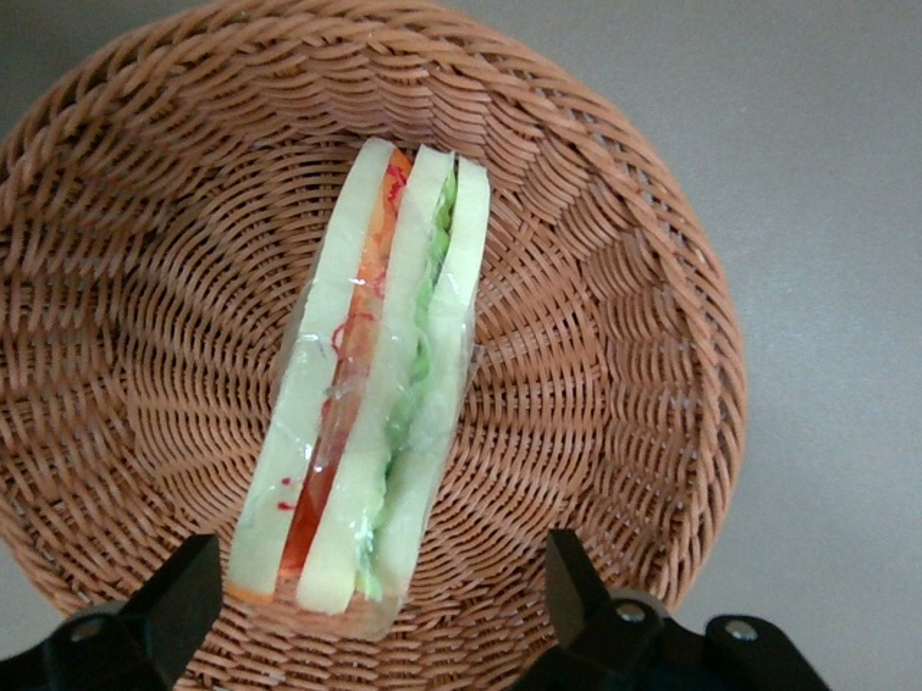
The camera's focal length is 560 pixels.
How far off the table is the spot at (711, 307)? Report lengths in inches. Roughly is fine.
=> It's 2 inches up.
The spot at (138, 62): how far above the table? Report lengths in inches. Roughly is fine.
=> Its height is 2 inches.
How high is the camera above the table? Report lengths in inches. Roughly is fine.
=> The camera is at 9 inches.
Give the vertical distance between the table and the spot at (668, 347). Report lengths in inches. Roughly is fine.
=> Its height is 2 inches.
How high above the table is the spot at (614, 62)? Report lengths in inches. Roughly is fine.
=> It's 0 inches up.
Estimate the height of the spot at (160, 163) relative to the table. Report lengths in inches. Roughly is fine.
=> It's 1 inch up.
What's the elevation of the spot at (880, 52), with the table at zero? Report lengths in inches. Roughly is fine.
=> Its height is 0 inches.
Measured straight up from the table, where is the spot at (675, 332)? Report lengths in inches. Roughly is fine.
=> It's 2 inches up.
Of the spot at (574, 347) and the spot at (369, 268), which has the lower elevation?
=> The spot at (574, 347) is lower.
